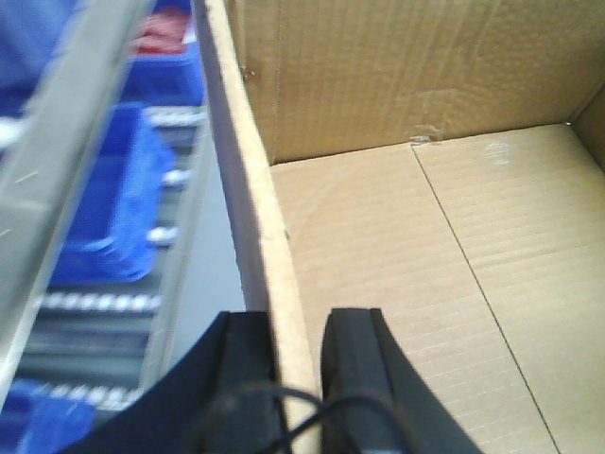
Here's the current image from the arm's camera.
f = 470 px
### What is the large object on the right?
It is an open cardboard box, seen from above.

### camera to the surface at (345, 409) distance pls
About 7.1 cm

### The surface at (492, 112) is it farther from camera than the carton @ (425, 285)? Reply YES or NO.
YES

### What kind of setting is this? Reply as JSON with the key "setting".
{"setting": "an industrial or warehouse-like area with metal rollers"}

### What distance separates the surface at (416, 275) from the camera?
About 31.2 cm

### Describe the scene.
The camera looks down into an open brown cardboard box that seems empty, with dark gripper fingers at the bottom of the view. To the left, out of focus, are blue plastic bins and what look like metal conveyor rollers.

